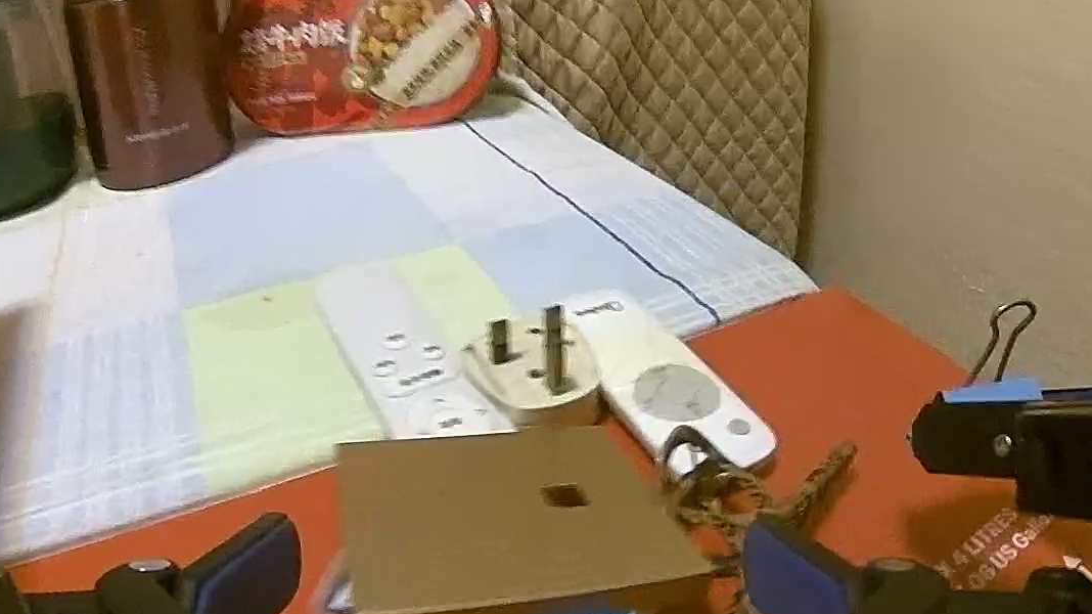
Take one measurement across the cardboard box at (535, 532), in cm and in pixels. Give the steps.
Physical span ≈ 8.6 cm
Endpoints: (346, 546), (673, 522)
Apparent span = √((673 − 346)² + (546 − 522)²) = 328 px
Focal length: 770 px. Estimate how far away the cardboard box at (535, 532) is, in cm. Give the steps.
Depth = focal length × physical span ÷ apparent span = 770 × 8.6 ÷ 328 = 20.2 cm
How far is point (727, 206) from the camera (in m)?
0.827
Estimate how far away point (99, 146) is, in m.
0.469
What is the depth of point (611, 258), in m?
0.383
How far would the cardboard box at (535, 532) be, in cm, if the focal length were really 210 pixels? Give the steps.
Depth = focal length × physical span ÷ apparent span = 210 × 8.6 ÷ 328 = 5.5 cm
